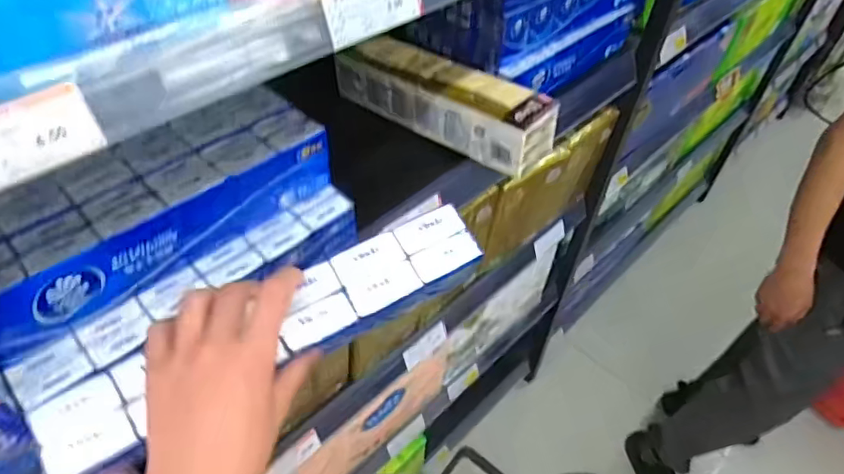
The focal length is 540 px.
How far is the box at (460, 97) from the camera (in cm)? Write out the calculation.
Edges: (335, 58), (552, 146)
Actual size ≈ 31.4 cm
Size in pixels = √((552 - 335)² + (146 - 58)²) = 234 px
Depth = focal length × actual size / size in pixels = 540 × 31.4 / 234 = 72.5 cm
